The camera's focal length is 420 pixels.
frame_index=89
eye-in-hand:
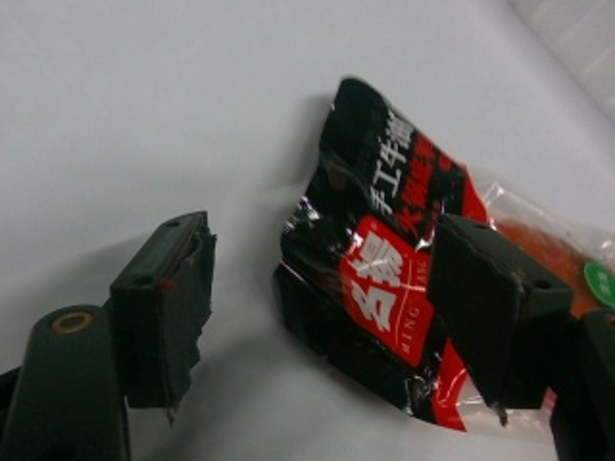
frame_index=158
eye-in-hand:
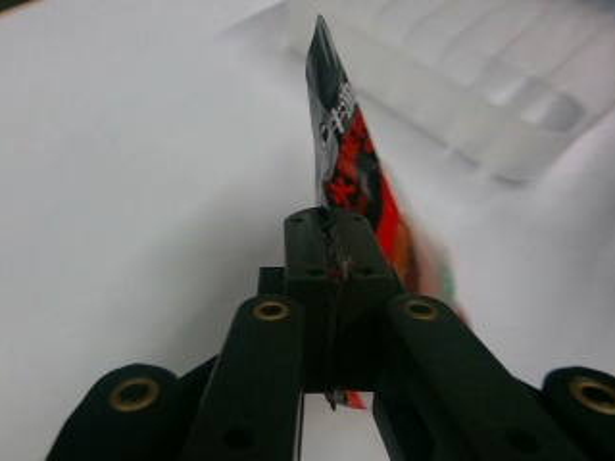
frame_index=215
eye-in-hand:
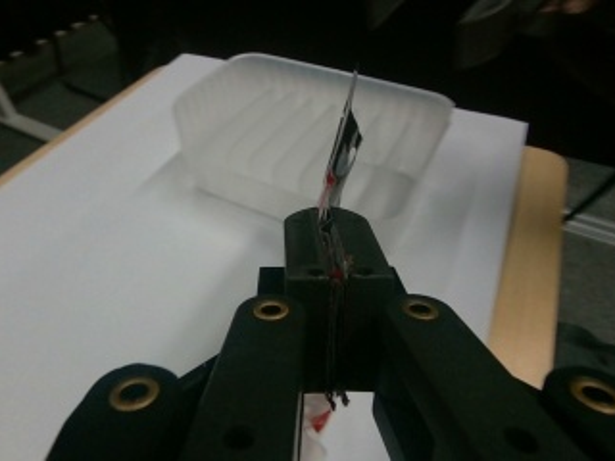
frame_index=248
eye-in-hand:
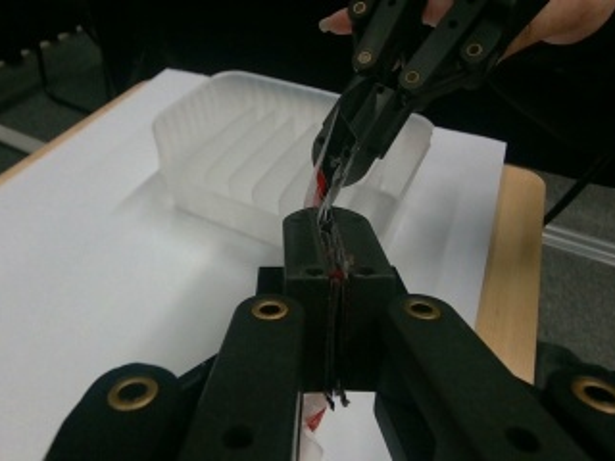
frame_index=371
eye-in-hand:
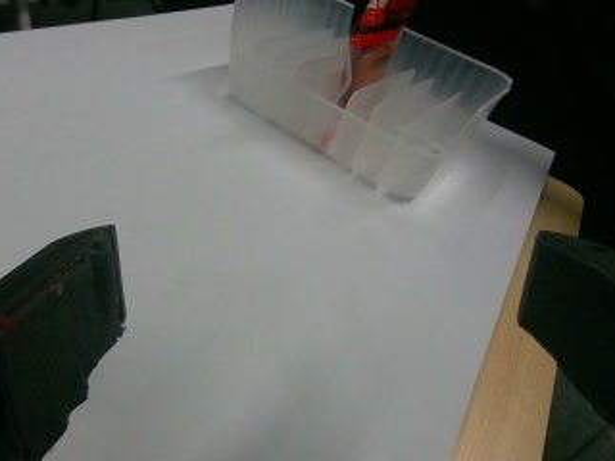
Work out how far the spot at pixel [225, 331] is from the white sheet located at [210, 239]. It's about 0.069 m.
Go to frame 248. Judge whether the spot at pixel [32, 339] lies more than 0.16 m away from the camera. Yes
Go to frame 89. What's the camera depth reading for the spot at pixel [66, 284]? Around 0.106 m.
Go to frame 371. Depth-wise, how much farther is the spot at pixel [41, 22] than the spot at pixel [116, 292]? Just about 1.773 m.
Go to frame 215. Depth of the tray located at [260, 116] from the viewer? Somewhere near 0.414 m.
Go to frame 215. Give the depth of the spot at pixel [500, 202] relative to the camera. I'd estimate 0.424 m.
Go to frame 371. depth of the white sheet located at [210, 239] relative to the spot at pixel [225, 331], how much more It's 0.045 m farther away.
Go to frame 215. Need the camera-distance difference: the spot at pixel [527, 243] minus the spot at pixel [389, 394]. 0.335 m more distance.
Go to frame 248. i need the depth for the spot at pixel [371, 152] The camera is 0.171 m from the spot at pixel [371, 152].
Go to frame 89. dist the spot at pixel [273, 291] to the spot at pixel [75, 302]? I'd say 0.056 m.
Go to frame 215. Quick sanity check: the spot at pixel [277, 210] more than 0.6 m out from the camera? No
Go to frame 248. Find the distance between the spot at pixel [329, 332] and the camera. 0.079 m or so.
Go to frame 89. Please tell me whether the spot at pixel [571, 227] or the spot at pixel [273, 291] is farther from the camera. the spot at pixel [571, 227]
